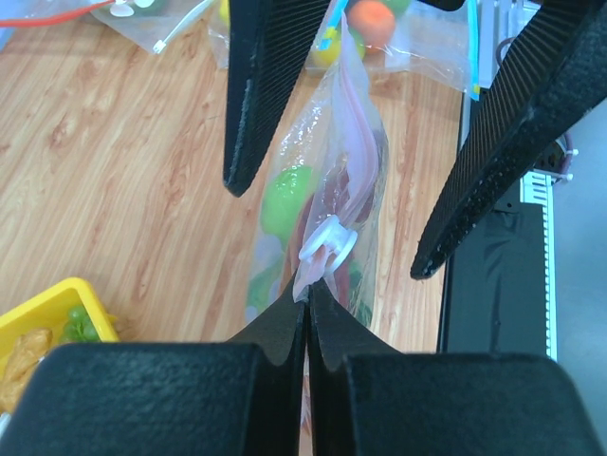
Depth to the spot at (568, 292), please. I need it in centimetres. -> approx. 45.7 centimetres
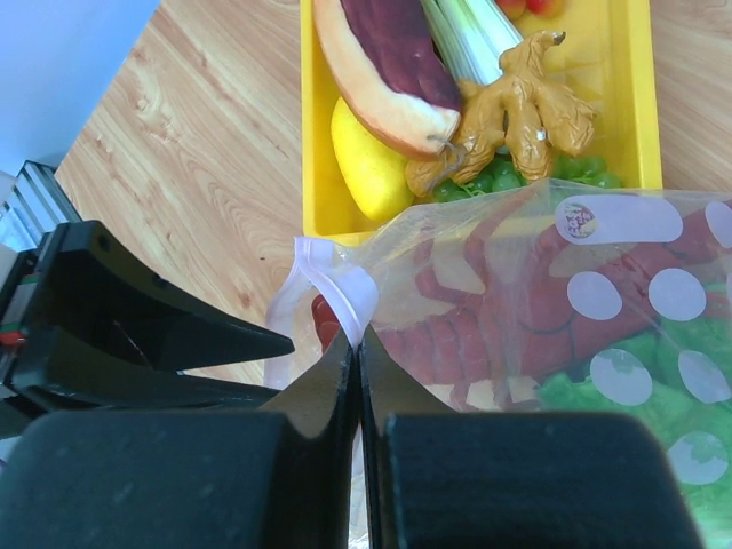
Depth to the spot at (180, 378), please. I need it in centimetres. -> approx. 19.3 centimetres
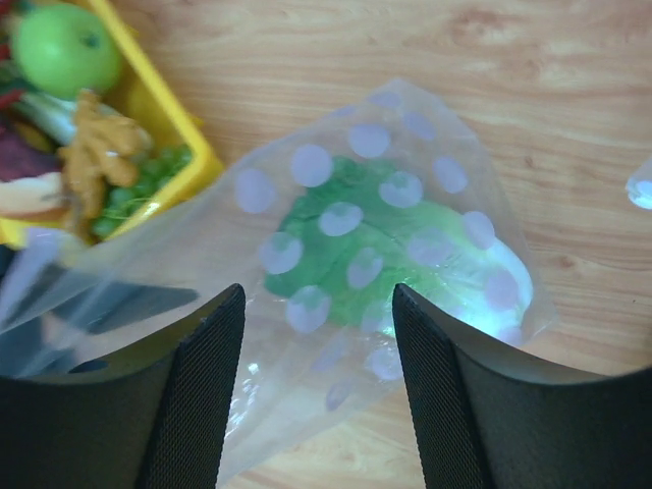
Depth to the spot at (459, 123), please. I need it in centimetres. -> approx. 32.4 centimetres
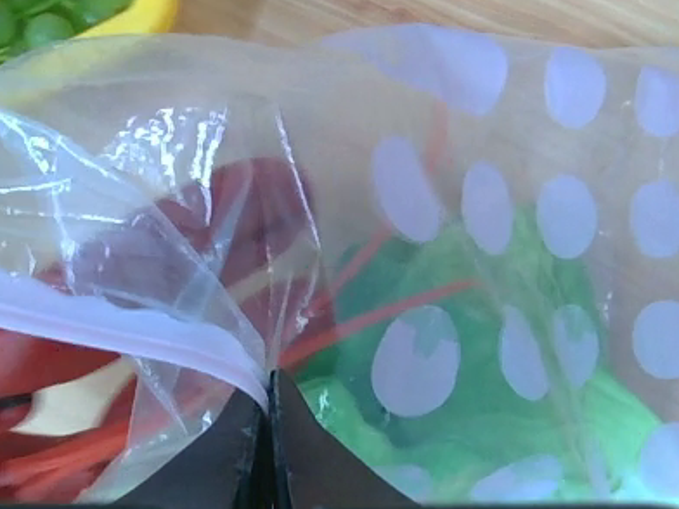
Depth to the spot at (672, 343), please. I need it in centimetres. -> approx. 27.6 centimetres
